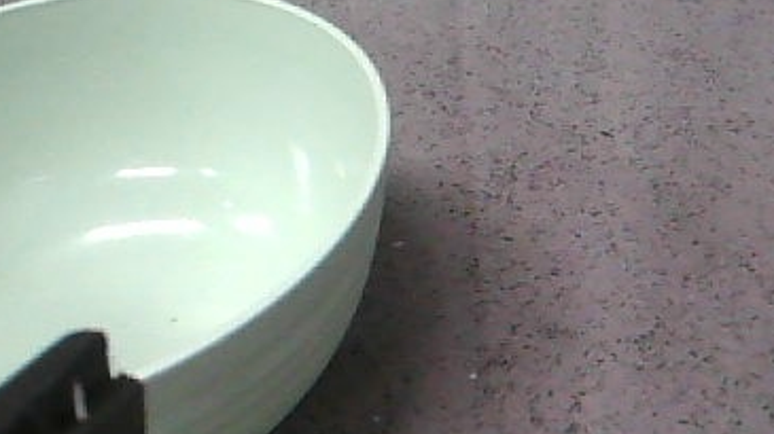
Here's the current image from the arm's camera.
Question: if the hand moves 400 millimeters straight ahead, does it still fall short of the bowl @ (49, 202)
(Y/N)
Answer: N

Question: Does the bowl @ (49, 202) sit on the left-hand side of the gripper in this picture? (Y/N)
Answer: Y

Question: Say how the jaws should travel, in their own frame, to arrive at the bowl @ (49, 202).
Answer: left 151 millimeters, down 97 millimeters and forward 254 millimeters

